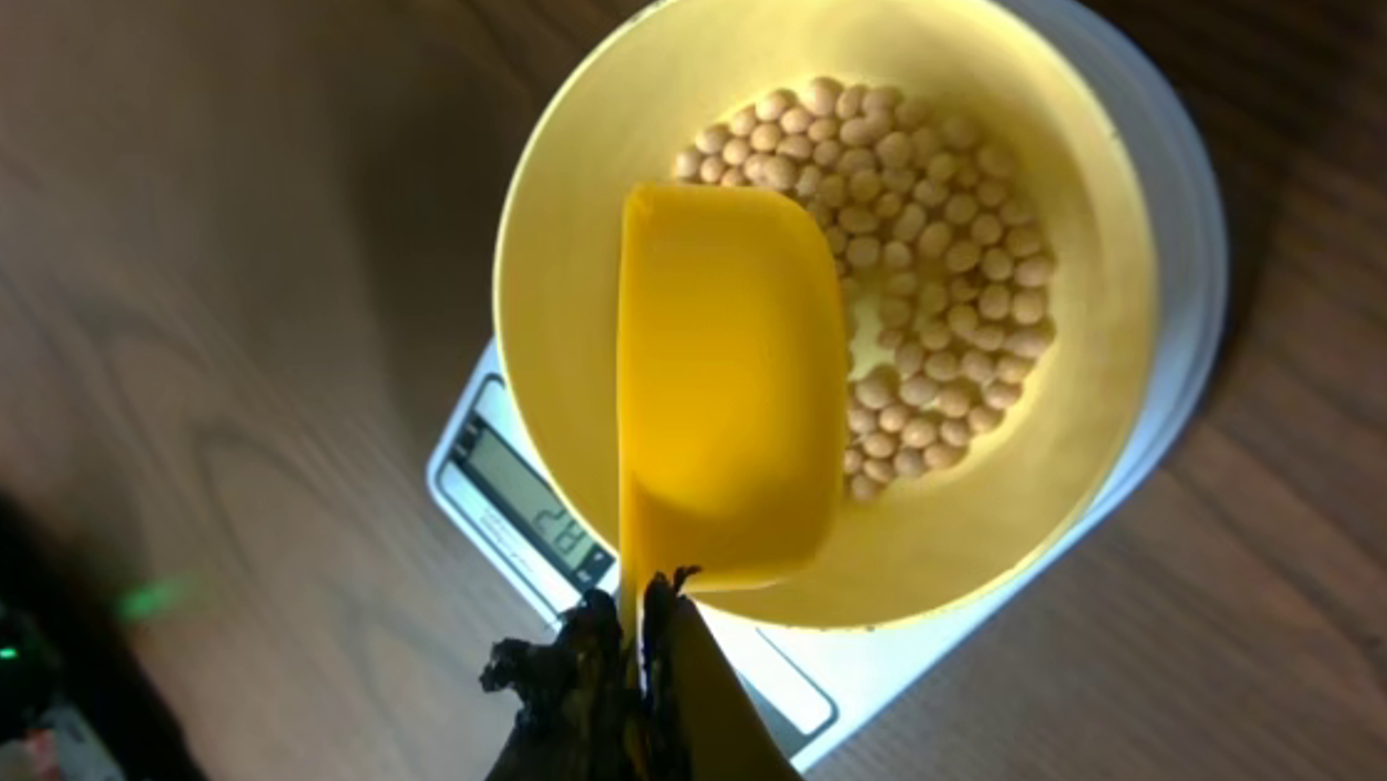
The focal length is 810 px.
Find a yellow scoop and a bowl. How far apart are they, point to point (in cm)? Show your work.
Yellow scoop: at (729, 309), depth: about 11.2 cm
Bowl: at (784, 21), depth: about 14.8 cm
Gap in the image plane: about 5.8 cm
Depth gap = 14.8 - 11.2 = 3.6 cm
Total distance = sqrt(gap in the image plane^2 + depth gap^2) = sqrt(5.8^2 + 3.6^2) = 6.8 cm
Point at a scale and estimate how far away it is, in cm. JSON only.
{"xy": [823, 677], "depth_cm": 21.5}
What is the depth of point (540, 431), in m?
0.175
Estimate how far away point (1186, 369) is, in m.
0.153
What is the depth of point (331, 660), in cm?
34.7
